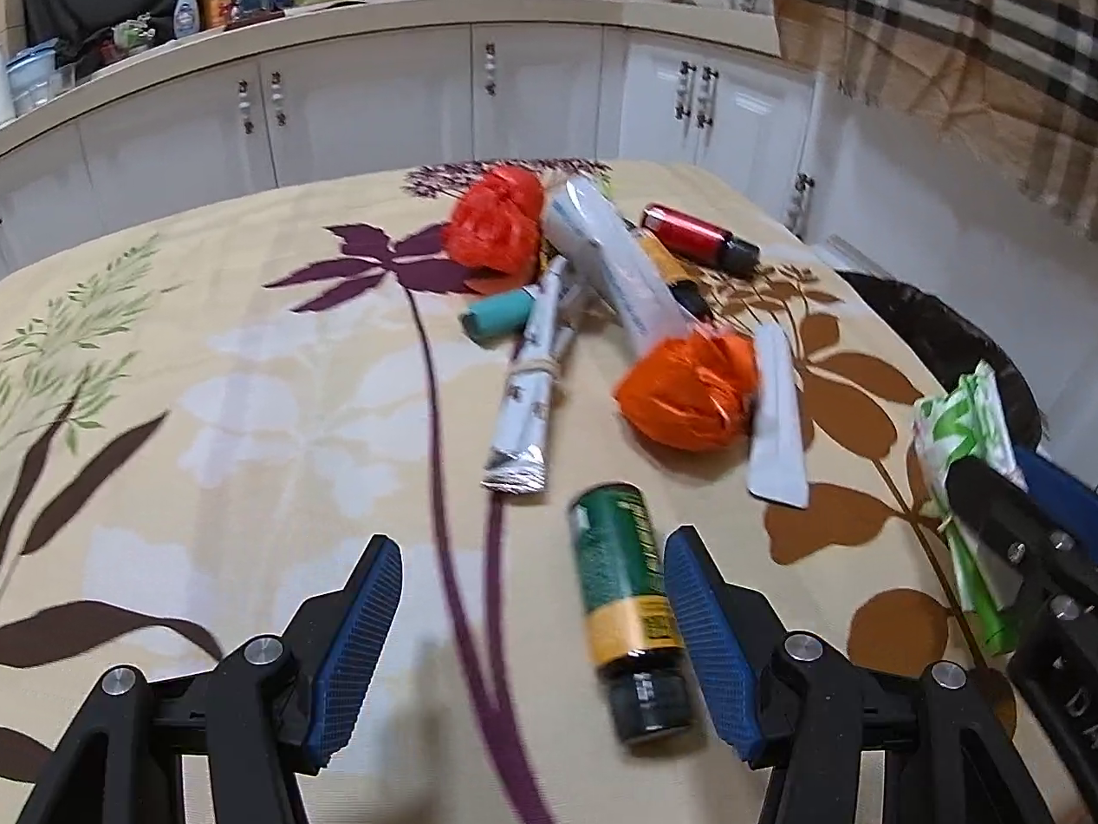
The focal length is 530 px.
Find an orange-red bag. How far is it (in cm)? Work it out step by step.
Location: (685, 395)
Edges: (671, 446), (701, 328)
Size in the image = √((701 − 671)² + (446 − 328)²) = 122 px
True size ≈ 4.1 cm
Distance = focal length × true size / size in the image = 530 × 4.1 / 122 = 17.8 cm
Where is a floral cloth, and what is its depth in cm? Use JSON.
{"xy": [165, 437], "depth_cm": 18.3}
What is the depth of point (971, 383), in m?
0.13
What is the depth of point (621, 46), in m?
0.96
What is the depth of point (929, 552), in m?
0.15
